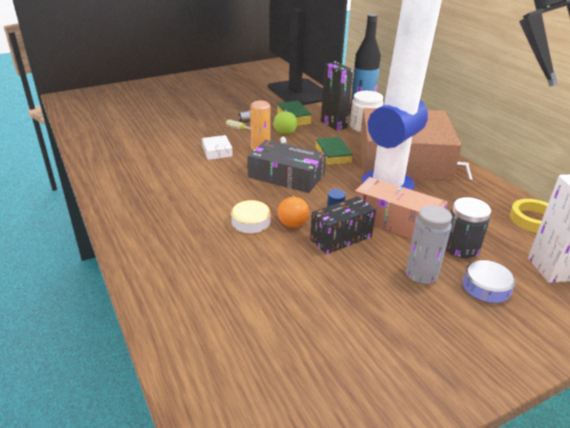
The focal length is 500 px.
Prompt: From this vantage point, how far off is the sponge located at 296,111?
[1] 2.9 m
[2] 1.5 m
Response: [2] 1.5 m

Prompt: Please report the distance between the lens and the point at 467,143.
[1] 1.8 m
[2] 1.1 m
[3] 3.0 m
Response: [1] 1.8 m

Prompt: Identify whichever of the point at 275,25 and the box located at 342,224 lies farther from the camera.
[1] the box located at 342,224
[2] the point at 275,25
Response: [2] the point at 275,25

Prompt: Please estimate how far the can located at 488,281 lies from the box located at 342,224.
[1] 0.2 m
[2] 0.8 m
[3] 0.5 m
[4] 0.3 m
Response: [4] 0.3 m

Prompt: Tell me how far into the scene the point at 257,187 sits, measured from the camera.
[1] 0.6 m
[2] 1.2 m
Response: [2] 1.2 m

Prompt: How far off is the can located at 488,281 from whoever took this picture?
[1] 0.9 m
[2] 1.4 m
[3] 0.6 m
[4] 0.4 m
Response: [1] 0.9 m

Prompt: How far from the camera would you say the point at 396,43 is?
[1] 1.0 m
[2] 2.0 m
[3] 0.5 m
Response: [1] 1.0 m

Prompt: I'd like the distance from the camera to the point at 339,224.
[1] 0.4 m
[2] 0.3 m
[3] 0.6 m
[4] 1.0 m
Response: [4] 1.0 m

